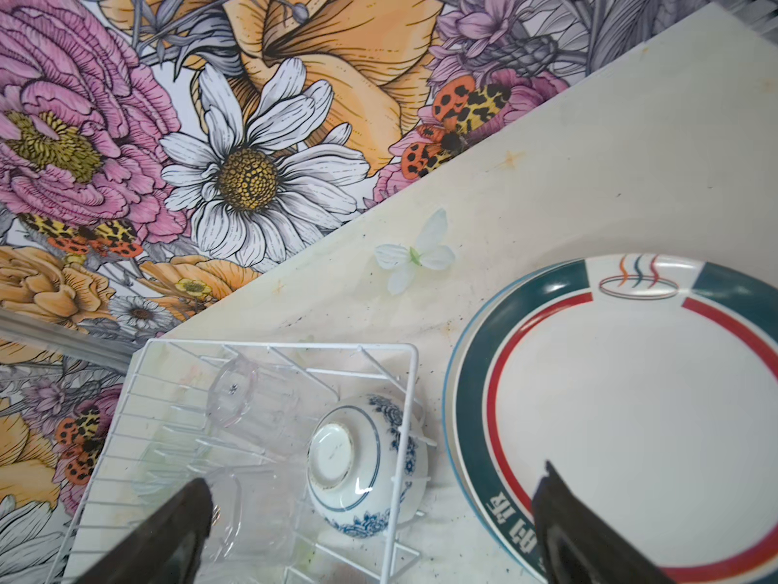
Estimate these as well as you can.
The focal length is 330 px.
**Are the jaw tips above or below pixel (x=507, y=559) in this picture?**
above

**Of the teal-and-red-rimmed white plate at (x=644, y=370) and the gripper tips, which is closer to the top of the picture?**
the teal-and-red-rimmed white plate at (x=644, y=370)

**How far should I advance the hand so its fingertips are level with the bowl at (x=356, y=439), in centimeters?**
12.5 cm

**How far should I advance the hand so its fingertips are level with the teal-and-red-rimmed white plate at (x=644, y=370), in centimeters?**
10.7 cm

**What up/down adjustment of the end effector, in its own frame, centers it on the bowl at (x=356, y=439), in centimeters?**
down: 11.3 cm

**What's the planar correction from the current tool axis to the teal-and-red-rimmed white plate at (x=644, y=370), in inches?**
right: 7.0 in, down: 1.5 in

